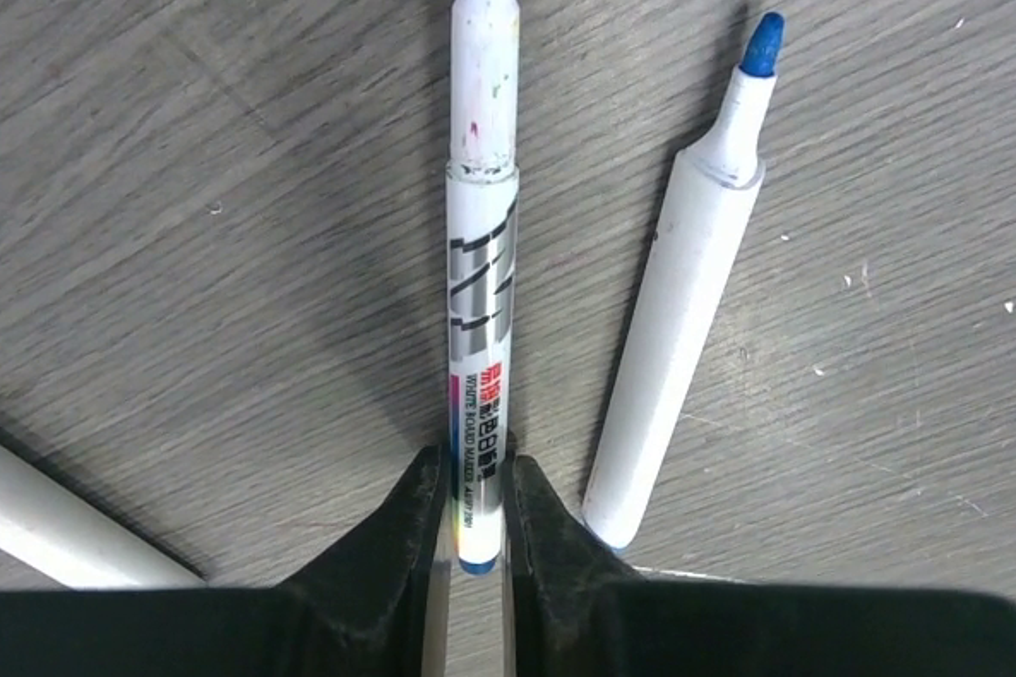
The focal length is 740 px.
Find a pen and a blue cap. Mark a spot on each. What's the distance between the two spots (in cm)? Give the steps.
Pen: pixel (715, 180), depth ≈ 10.0 cm
Blue cap: pixel (761, 52), depth ≈ 9.0 cm
Gap across the image ≈ 1.3 cm
Depth gap = 10.0 - 9.0 = 1.0 cm
Total distance = √(gap across the image² + depth gap²) = √(1.3² + 1.0²) = 1.6 cm
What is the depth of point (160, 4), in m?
0.087
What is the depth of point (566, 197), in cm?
11.0
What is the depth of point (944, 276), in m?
0.127
